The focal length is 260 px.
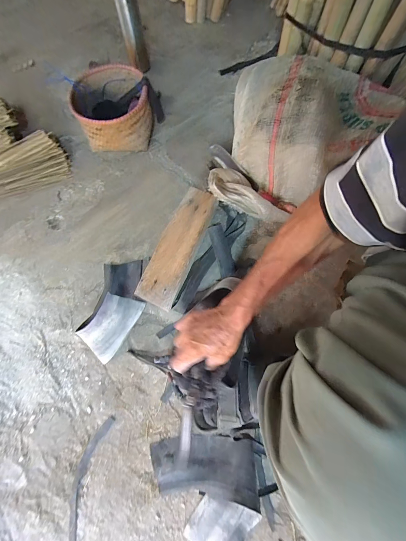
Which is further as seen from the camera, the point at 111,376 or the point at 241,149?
the point at 241,149

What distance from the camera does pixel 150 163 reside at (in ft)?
2.53

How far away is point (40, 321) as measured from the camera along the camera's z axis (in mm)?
621

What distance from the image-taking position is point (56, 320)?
0.62 metres

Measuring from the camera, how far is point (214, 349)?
40.8 centimetres

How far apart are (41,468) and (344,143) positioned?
933mm

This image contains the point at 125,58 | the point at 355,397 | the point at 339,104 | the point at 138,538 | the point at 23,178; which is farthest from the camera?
the point at 125,58

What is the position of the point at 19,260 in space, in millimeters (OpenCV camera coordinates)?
(-472, -26, 661)

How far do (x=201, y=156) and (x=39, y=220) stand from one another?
0.49m

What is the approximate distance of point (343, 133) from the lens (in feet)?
1.84

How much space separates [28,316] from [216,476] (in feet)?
1.80

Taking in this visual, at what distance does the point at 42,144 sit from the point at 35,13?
1.03 metres

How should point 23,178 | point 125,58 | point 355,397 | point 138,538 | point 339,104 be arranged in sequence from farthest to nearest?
point 125,58 > point 23,178 > point 339,104 > point 138,538 > point 355,397

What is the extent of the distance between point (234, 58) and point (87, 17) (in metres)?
0.84

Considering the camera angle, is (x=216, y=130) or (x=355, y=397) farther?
(x=216, y=130)

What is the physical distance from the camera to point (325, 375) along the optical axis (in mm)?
130

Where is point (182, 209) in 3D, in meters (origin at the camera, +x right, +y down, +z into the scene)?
(-0.051, -0.150, 0.635)

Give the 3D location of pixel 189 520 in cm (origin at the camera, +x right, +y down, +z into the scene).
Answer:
(-2.6, 46.5, 47.9)

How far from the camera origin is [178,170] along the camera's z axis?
74.4cm

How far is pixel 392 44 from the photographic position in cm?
60.5

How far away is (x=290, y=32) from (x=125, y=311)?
2.973 feet

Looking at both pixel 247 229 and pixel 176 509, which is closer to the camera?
pixel 176 509

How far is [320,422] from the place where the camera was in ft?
0.37
